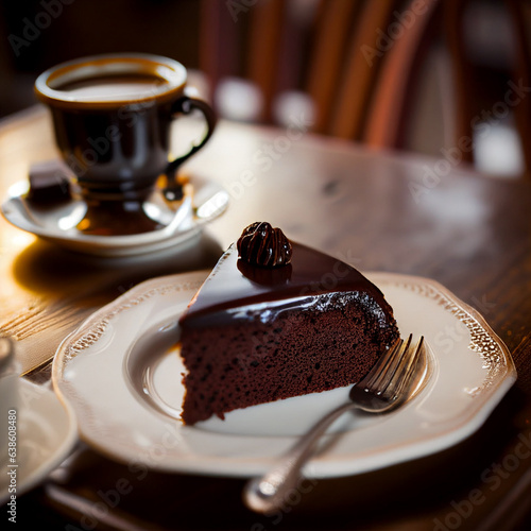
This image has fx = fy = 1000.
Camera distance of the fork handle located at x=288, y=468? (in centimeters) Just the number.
41
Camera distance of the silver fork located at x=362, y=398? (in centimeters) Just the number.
47
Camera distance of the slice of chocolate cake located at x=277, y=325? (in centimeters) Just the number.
49
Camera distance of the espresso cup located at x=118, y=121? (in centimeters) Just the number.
58
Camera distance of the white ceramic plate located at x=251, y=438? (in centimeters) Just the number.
43
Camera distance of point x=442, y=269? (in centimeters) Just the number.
58
